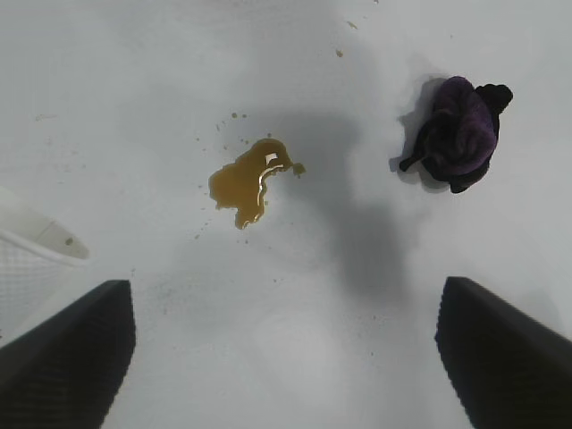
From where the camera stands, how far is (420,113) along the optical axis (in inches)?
16.50

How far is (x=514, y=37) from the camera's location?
49.3 centimetres

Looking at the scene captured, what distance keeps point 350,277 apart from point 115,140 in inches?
8.13

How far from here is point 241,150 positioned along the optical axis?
12.76 inches

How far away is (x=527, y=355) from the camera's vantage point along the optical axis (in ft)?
0.27

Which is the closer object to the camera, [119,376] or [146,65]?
[119,376]

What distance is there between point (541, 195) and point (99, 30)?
46.9 centimetres

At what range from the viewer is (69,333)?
9.0 centimetres

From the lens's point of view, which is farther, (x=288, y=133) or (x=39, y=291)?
(x=288, y=133)

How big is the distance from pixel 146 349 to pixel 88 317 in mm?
208

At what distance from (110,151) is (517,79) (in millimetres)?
424

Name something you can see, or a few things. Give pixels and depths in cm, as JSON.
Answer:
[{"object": "stain", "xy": [250, 179], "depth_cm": 32.7}]

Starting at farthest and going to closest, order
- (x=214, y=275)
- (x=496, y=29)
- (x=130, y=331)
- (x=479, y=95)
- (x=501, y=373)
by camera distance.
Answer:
1. (x=496, y=29)
2. (x=479, y=95)
3. (x=214, y=275)
4. (x=130, y=331)
5. (x=501, y=373)

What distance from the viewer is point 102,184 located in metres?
0.28

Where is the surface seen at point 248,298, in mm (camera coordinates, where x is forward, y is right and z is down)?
(326, -30, 67)

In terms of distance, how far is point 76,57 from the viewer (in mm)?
268

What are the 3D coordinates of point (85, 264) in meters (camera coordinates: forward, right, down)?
(0.269, -0.120, 0.036)

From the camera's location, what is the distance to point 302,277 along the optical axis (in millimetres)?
350
